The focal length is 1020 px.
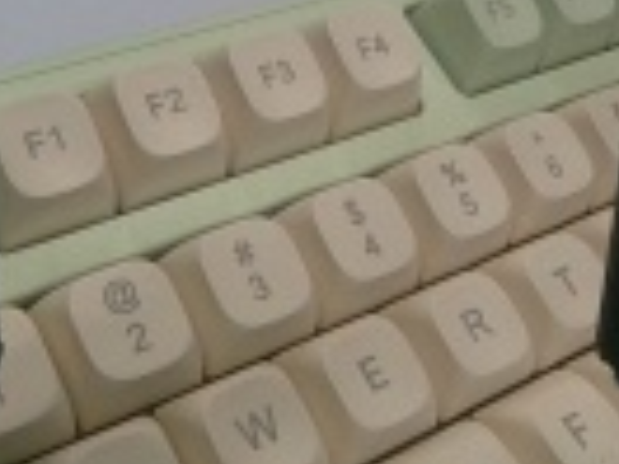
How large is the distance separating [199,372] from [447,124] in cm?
6.5

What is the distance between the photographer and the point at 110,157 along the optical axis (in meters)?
0.140

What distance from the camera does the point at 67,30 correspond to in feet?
0.642

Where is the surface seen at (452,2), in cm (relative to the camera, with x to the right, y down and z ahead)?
(2.4, -3.9, 17.6)

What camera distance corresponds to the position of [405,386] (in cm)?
13.9

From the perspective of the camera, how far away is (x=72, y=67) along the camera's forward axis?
5.85 inches

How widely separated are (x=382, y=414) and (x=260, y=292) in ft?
0.073

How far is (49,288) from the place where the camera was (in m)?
0.132

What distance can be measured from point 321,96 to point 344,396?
46mm

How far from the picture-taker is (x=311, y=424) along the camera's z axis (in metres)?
0.131

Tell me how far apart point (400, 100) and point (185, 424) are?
0.218 ft

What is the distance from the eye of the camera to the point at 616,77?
0.190 meters

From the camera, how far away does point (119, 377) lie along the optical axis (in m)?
0.123

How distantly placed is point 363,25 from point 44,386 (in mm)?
79

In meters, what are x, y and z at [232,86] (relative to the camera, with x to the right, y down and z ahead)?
(-0.012, -0.021, 0.149)

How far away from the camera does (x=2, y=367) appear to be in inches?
4.60

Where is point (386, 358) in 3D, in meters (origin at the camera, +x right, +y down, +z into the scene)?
(0.010, 0.017, 0.140)
